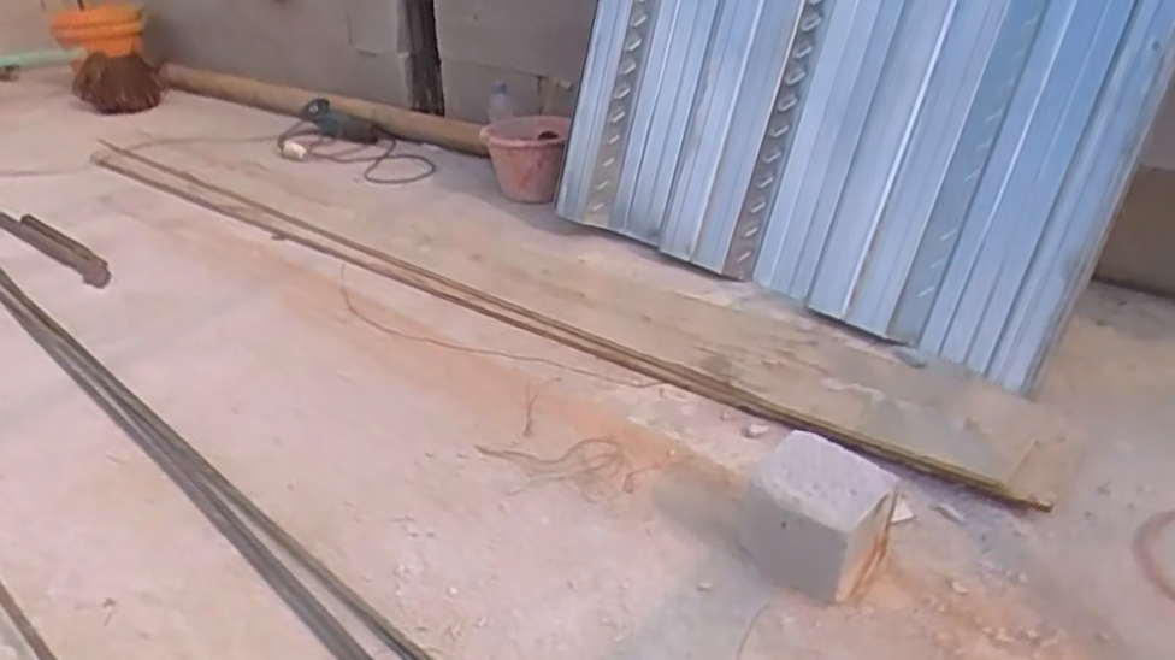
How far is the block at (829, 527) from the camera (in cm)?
94.7
